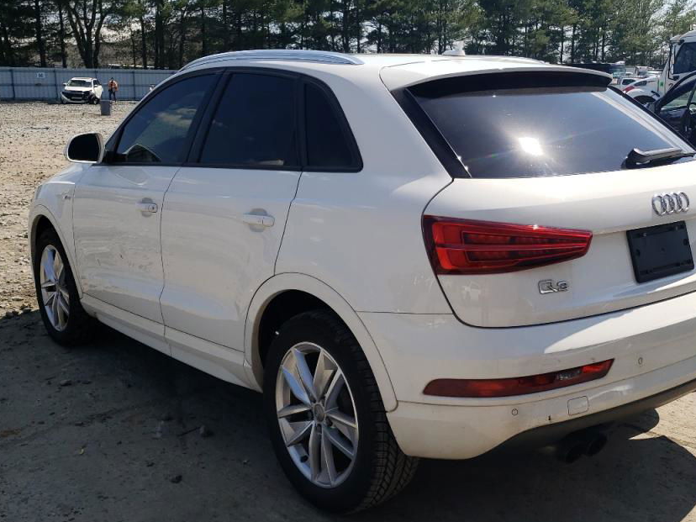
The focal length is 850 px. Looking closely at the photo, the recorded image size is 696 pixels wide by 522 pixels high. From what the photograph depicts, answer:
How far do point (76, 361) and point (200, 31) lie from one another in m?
59.0

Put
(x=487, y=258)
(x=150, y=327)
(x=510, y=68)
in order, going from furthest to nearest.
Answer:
(x=150, y=327) → (x=510, y=68) → (x=487, y=258)

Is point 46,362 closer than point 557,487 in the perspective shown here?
No

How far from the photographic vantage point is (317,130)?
3.50 m

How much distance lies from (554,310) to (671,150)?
3.65ft

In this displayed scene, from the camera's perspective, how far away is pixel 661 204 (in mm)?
3093

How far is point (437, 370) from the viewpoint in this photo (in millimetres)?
2794

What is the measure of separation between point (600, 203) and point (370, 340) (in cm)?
94

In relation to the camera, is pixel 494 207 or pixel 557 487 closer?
pixel 494 207

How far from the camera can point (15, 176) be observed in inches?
540

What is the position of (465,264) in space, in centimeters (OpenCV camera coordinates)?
(38, 1, 275)

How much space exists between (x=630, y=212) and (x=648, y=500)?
49.1 inches

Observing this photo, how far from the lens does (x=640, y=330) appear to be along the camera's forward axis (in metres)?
2.92

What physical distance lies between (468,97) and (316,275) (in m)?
0.91

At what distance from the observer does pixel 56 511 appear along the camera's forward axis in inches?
139

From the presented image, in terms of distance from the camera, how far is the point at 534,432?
2.81 metres

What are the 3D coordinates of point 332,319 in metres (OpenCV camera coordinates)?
(-0.06, 0.22, 3.20)

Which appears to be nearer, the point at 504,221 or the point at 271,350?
the point at 504,221

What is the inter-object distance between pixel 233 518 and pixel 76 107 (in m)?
42.6

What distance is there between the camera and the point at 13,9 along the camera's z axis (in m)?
54.5

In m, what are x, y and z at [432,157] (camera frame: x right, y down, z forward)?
(0.30, -0.37, 2.99)

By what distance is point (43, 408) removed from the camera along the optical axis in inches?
182

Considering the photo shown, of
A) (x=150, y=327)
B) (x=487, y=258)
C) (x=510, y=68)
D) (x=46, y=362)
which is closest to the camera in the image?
(x=487, y=258)
